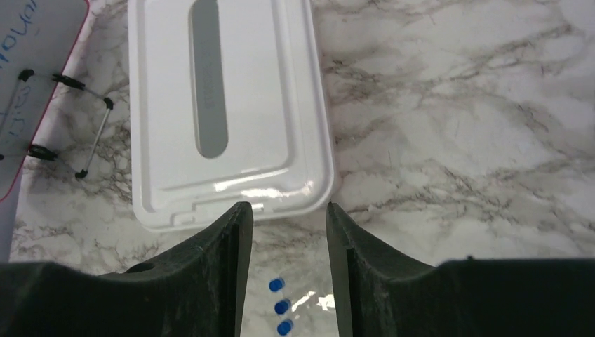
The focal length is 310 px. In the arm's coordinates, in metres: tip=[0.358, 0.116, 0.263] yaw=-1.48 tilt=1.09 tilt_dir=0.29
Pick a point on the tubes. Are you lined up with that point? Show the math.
Tubes: pixel (281, 306)
Spot straight below the gripper: (367, 218)
Gap right in the image ~ -0.118 m
Gap up in the image ~ -0.114 m
Image right, in the arm's axes = (cos(yaw), sin(yaw)) = (cos(-1.48), sin(-1.48)) = (0.091, -0.996)
Image up, in the arm's axes = (-sin(yaw), cos(yaw)) = (0.996, 0.091)
Move = gap right * image right + gap up * image up = -0.118 * (0.091, -0.996) + (-0.114) * (0.996, 0.091) = (-0.124, 0.107) m
Target = tip + move = (0.358, 0.116) + (-0.124, 0.107) = (0.234, 0.223) m
Distance to move = sqrt((-0.124)**2 + 0.107**2) = 0.164 m
Lined up (within 0.02 m)? 0.164 >= 0.02, so no
